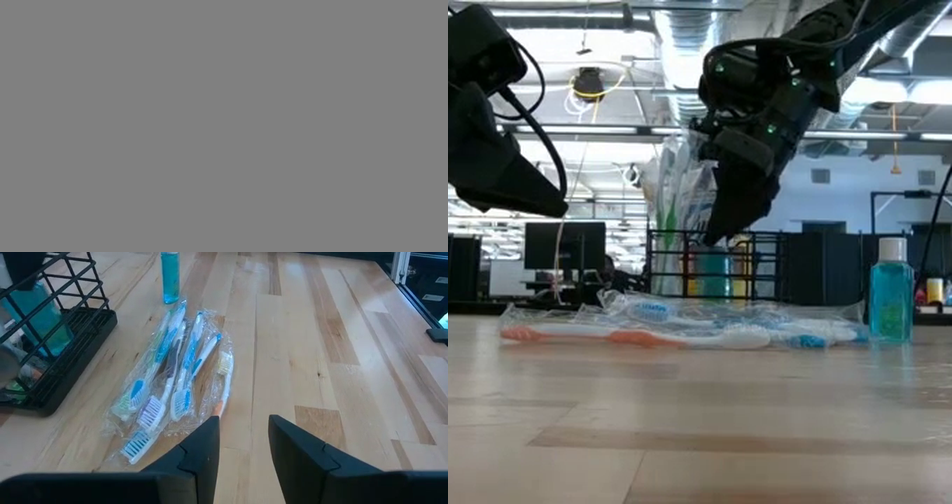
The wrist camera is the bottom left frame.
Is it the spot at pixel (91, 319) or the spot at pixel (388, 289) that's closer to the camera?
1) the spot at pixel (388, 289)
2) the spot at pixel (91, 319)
2
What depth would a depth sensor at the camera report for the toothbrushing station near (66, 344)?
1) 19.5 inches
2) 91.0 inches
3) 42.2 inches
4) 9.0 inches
4
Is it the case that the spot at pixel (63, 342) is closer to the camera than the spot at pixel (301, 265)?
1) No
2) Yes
2
